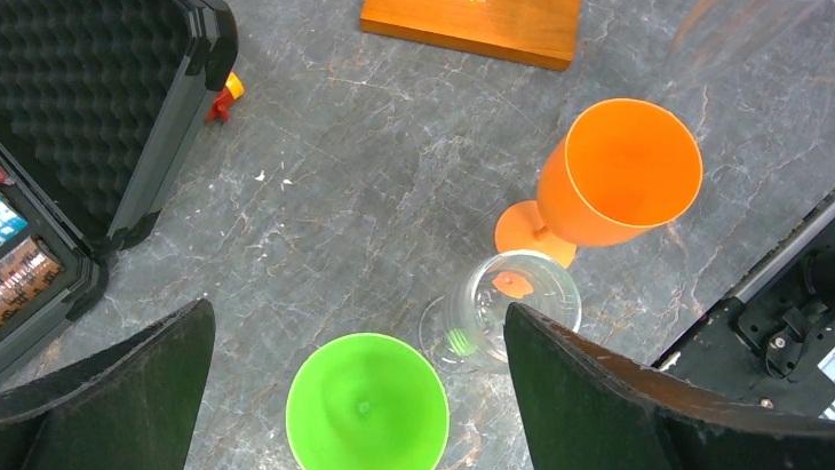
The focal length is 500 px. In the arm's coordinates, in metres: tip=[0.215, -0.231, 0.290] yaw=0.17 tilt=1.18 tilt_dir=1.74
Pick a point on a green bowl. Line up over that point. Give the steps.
Green bowl: pixel (368, 401)
Spot straight below the gripper: (361, 362)
Error right in the picture ≈ 0.004 m
Error up in the picture ≈ -0.022 m
Picture right, in the arm's axes = (cos(yaw), sin(yaw)) = (cos(0.17), sin(0.17)) = (0.986, 0.169)
Picture up, in the arm's axes = (-sin(yaw), cos(yaw)) = (-0.169, 0.986)
Move = error right × picture right + error up × picture up = 0.004 × (0.986, 0.169) + (-0.022) × (-0.169, 0.986) = (0.008, -0.021) m
New position = tip + move = (0.215, -0.231) + (0.008, -0.021) = (0.223, -0.252) m
Distance to move = √(0.008² + (-0.021)²) = 0.022 m
Lined up already (within 0.02 m)? 0.022 ≥ 0.02, so no
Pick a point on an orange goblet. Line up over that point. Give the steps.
Orange goblet: pixel (621, 178)
Spot straight below the gripper: (361, 362)
Error right in the picture ≈ 0.179 m
Error up in the picture ≈ 0.123 m
Picture right, in the arm's axes = (cos(yaw), sin(yaw)) = (cos(0.17), sin(0.17)) = (0.986, 0.169)
Picture up, in the arm's axes = (-sin(yaw), cos(yaw)) = (-0.169, 0.986)
Move = error right × picture right + error up × picture up = 0.179 × (0.986, 0.169) + 0.123 × (-0.169, 0.986) = (0.156, 0.152) m
New position = tip + move = (0.215, -0.231) + (0.156, 0.152) = (0.371, -0.079) m
Distance to move = √(0.156² + 0.152²) = 0.218 m
Lined up already (within 0.02 m)? 0.218 ≥ 0.02, so no
